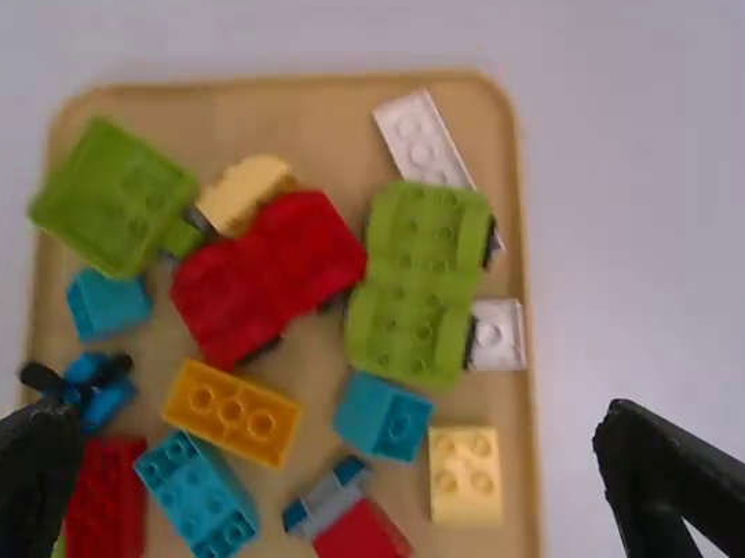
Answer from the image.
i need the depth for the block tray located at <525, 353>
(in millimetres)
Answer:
266 millimetres.
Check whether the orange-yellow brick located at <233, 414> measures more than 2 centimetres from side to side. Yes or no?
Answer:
Yes.
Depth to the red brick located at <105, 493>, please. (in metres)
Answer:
0.264 metres.
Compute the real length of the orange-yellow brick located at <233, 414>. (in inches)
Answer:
2.6 inches.
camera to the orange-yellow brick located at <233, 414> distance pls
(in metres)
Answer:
0.263 metres.
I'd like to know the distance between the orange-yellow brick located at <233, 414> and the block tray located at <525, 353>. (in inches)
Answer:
5.8 inches.
